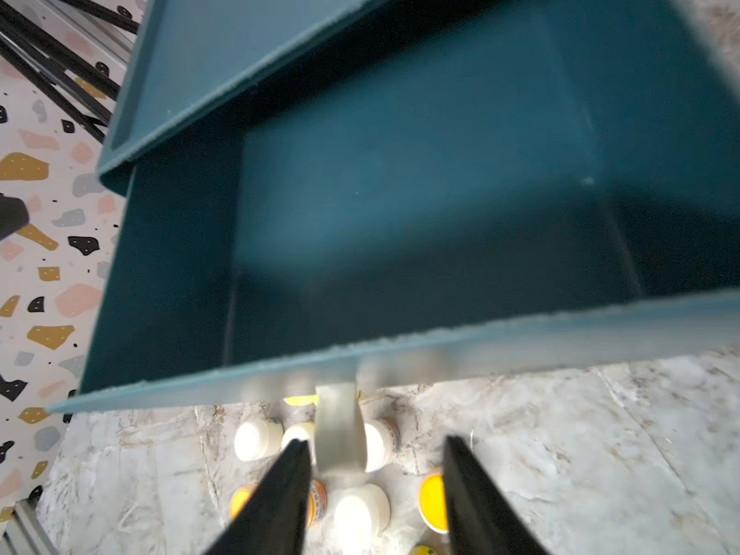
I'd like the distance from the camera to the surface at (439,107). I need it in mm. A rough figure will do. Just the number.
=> 132
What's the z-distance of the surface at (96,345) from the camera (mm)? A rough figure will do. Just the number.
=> 118
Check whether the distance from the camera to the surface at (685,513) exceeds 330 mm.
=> no
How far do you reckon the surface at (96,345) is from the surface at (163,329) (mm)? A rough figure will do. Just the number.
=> 24
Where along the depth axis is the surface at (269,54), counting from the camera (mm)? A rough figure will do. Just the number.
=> 94
